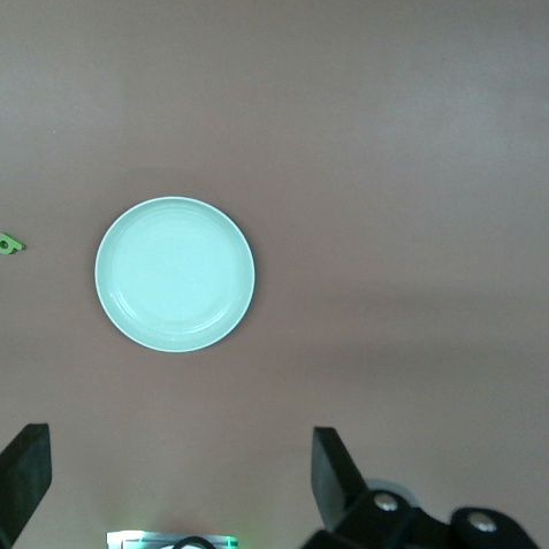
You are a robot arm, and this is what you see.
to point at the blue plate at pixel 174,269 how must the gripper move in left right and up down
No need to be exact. 0.04m to the left, then 0.02m up.
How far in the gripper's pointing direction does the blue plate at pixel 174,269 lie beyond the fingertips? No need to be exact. Approximately 0.41m.
